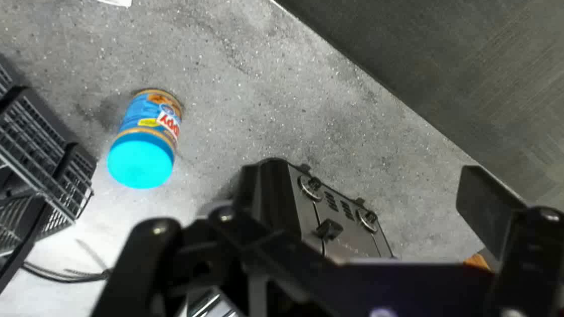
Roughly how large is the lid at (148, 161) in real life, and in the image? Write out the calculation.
True span ≈ 7.0 cm
Edges: (108, 155), (172, 166)
Span in pixels = sqrt((172 - 108)^2 + (166 - 155)^2) = 65 px
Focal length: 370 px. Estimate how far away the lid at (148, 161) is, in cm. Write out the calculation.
Distance = focal length * true span / span in pixels = 370 * 7.0 / 65 = 39.8 cm
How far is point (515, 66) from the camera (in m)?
1.389
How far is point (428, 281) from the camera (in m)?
0.089
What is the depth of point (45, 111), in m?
0.489
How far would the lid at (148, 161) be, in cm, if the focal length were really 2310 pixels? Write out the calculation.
Distance = focal length * true span / span in pixels = 2310 * 7.0 / 65 = 248.8 cm
